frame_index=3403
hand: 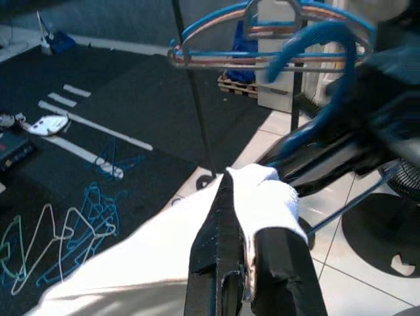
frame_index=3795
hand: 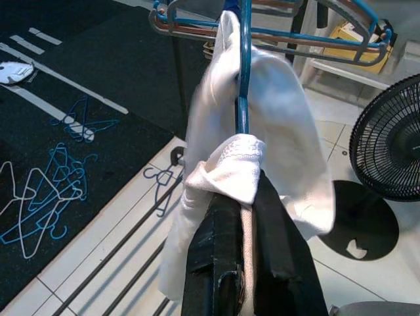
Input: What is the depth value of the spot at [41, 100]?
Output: about 1.264 meters
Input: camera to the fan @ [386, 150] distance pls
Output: about 0.709 meters
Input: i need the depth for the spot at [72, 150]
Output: about 1.093 meters
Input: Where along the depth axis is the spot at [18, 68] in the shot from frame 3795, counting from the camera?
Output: about 1.375 meters
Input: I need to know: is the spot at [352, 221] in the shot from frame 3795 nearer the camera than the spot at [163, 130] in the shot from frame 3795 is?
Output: yes
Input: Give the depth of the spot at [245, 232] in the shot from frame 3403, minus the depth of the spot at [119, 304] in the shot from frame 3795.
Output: -0.705 meters
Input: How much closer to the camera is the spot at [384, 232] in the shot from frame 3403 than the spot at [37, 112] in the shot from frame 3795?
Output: 0.315 meters
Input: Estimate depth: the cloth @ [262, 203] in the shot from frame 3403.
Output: about 0.074 meters
